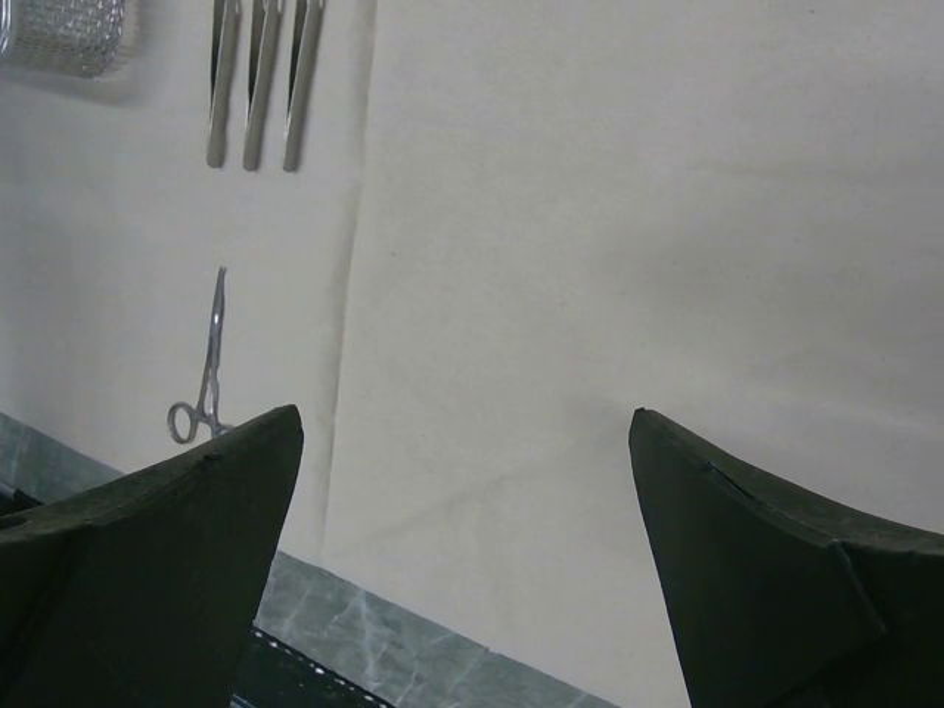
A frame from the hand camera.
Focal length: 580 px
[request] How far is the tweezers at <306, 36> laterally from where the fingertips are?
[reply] left: 8.8 centimeters
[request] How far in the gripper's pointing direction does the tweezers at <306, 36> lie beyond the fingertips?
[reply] 23.1 centimeters
